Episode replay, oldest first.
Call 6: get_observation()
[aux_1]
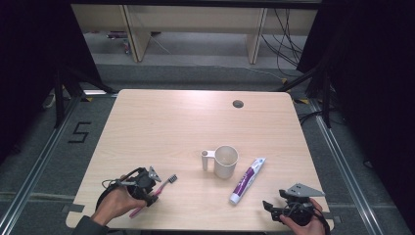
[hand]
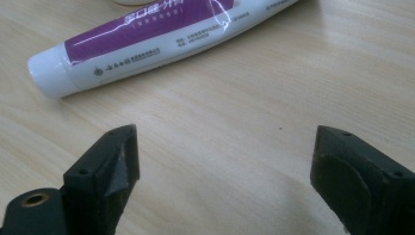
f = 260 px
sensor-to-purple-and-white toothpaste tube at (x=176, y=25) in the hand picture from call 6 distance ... 150 mm.
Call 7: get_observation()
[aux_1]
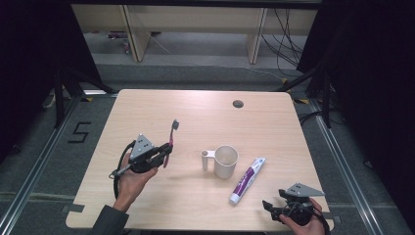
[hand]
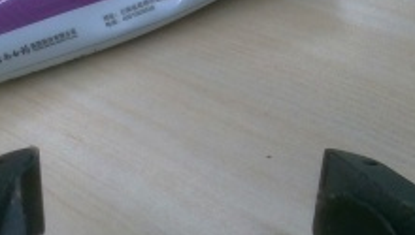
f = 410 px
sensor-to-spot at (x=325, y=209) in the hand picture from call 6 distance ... 114 mm.
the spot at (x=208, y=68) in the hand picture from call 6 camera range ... 161 mm.
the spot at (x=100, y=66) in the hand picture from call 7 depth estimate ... 158 mm.
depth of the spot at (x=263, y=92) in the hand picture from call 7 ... 153 mm.
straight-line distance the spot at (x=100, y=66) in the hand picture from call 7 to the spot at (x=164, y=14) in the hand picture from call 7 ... 32 mm.
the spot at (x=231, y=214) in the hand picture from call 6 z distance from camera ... 117 mm.
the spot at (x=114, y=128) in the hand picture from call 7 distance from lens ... 143 mm.
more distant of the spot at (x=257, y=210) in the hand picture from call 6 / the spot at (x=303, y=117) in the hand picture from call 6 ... The spot at (x=303, y=117) in the hand picture from call 6.
